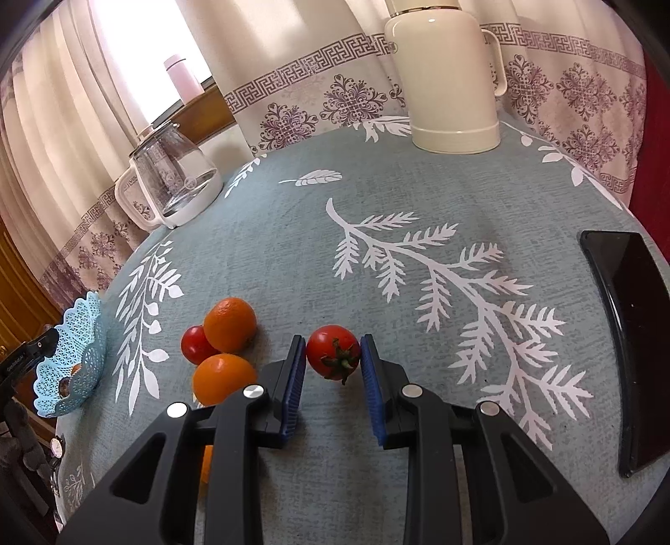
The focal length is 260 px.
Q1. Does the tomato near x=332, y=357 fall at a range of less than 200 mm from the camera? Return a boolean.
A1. true

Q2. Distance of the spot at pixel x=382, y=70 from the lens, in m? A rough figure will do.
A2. It's 0.37 m away.

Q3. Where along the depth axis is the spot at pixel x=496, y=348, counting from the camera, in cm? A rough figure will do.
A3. I'd say 11 cm.

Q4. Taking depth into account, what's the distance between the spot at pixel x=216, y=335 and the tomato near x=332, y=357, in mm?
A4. Roughly 89 mm in a straight line.

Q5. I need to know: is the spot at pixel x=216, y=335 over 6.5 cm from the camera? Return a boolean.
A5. true

